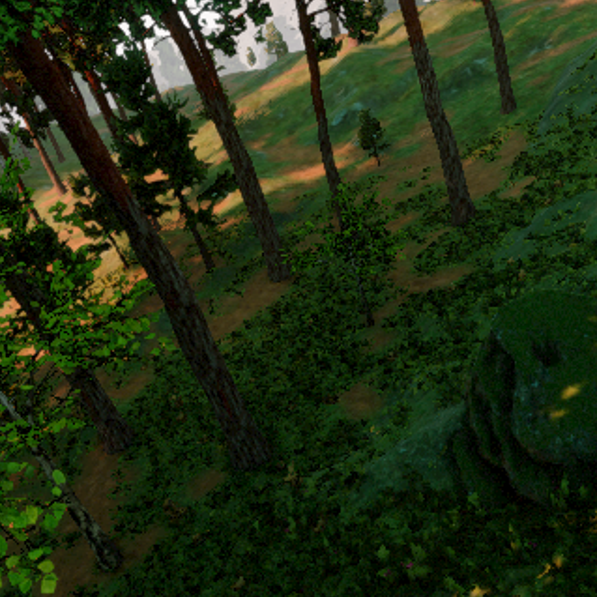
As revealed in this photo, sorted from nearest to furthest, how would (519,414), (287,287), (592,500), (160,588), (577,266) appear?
(592,500) → (519,414) → (160,588) → (577,266) → (287,287)

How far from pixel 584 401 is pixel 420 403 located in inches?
227

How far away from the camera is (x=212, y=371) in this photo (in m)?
17.0

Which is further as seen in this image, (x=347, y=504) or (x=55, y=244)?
(x=55, y=244)

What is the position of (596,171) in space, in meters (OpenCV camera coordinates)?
(11.73, -4.84, 25.83)

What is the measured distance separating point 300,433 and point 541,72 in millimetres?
32482

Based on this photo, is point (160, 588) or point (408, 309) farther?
point (408, 309)

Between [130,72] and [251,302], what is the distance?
12072 mm

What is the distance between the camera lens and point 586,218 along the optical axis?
69.2 ft

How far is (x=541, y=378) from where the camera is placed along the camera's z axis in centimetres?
1051

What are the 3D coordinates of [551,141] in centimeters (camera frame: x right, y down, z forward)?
(1206, -732, 3134)

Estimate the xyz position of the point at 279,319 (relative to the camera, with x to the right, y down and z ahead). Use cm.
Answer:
(-92, 106, 2676)

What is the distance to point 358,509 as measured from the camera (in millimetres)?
12369

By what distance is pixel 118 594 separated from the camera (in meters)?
14.6

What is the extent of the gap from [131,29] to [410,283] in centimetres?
2288

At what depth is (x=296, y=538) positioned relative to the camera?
12.6m

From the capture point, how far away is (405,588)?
9.82 metres

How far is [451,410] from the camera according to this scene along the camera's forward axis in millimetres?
13446

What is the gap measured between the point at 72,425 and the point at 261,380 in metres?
12.4

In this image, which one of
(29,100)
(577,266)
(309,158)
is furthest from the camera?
(309,158)

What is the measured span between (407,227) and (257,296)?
8062mm

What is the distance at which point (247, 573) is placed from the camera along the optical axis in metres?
12.5

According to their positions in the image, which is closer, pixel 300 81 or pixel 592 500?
pixel 592 500
